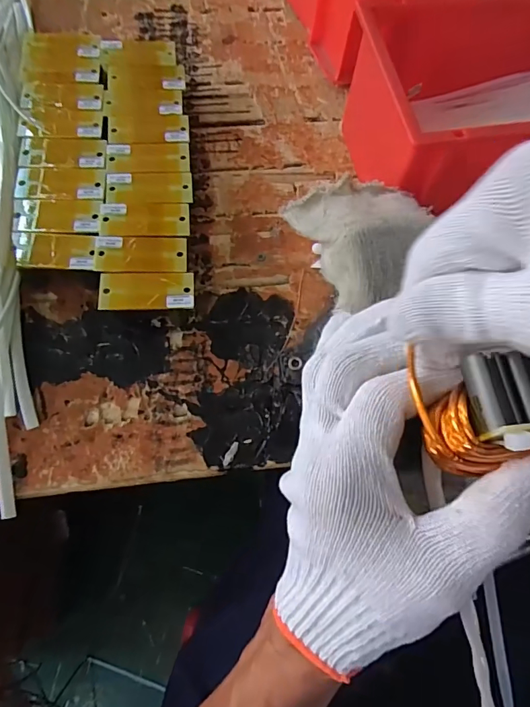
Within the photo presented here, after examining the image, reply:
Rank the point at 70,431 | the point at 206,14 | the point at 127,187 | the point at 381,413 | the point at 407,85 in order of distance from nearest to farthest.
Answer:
the point at 381,413
the point at 70,431
the point at 127,187
the point at 407,85
the point at 206,14

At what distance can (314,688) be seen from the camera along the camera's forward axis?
20.4cm

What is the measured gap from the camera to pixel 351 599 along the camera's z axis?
19.2 cm

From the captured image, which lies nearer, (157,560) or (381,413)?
(381,413)

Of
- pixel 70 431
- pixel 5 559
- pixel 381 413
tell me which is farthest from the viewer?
pixel 5 559

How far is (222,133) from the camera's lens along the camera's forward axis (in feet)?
1.479

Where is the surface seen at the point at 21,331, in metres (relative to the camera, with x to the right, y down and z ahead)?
(-0.193, -0.017, 0.356)

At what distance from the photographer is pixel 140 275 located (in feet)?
1.136

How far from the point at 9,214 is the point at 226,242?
17.5 centimetres

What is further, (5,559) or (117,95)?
(5,559)

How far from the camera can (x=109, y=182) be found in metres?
0.376

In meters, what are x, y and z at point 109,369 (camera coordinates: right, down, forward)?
(-0.123, 0.012, 0.354)

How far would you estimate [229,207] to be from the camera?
1.366 feet

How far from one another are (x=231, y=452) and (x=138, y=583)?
2.690 ft

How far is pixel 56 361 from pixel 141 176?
0.561 ft

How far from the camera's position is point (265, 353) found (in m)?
0.367

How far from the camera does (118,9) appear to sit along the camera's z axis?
19.91 inches

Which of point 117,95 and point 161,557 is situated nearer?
point 117,95

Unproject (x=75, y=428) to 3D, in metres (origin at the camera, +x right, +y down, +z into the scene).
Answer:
(-0.142, 0.056, 0.337)

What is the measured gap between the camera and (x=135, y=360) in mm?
357

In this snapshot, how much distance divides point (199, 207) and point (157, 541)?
840 millimetres

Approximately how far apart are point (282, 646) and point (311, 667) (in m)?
0.016

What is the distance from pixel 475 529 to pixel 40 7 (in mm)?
644
